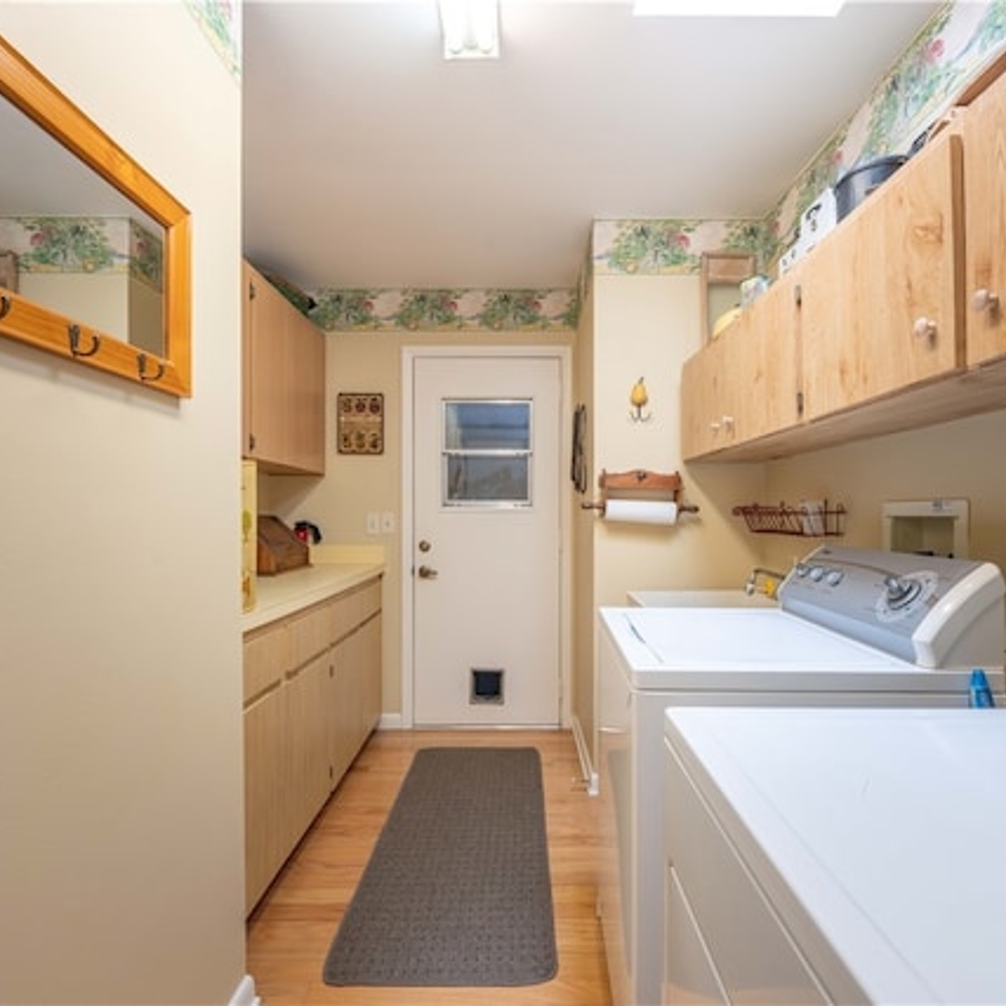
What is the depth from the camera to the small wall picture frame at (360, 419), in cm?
311.9
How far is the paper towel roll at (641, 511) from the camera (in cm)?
227.1
